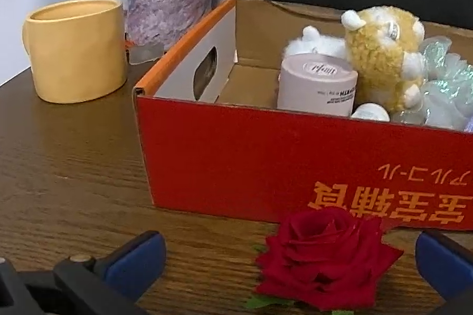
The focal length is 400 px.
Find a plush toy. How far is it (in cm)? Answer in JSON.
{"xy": [384, 38], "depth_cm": 24.8}
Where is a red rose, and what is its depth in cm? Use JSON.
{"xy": [325, 257], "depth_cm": 15.3}
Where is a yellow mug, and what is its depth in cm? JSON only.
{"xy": [73, 43], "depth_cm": 28.5}
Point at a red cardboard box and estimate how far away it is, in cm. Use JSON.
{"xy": [220, 152], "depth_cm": 18.4}
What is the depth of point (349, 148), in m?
0.177
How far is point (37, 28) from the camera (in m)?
0.272
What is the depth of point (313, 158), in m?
0.182
